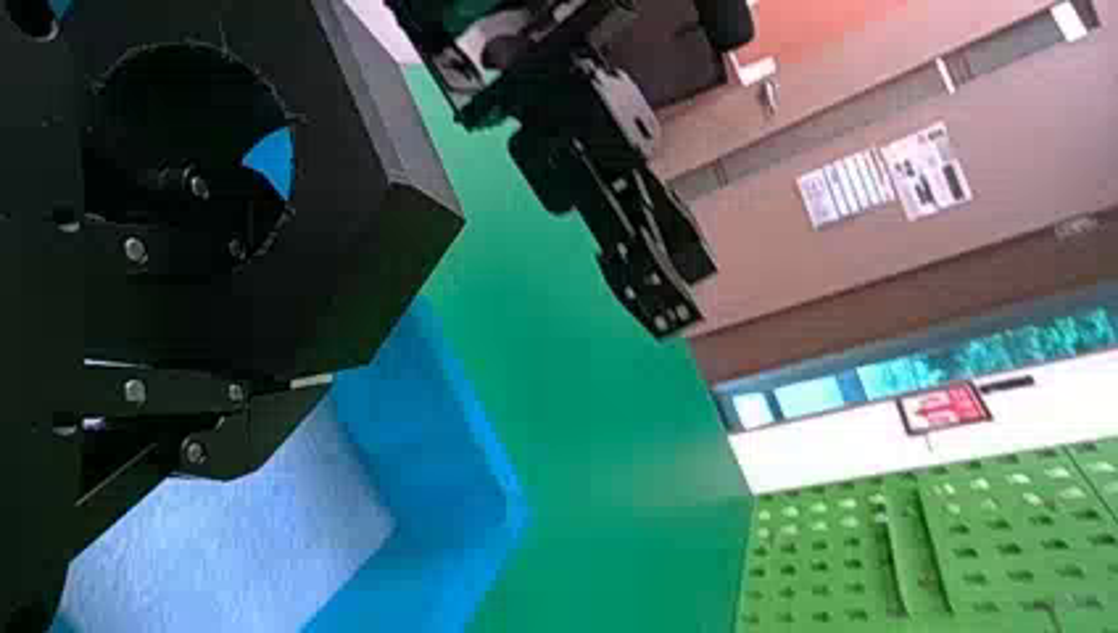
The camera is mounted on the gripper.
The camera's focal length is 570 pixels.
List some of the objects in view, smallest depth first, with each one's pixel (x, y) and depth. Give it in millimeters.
- green perforated crate: [1021, 542]; 770 mm
- red sign: [958, 404]; 1289 mm

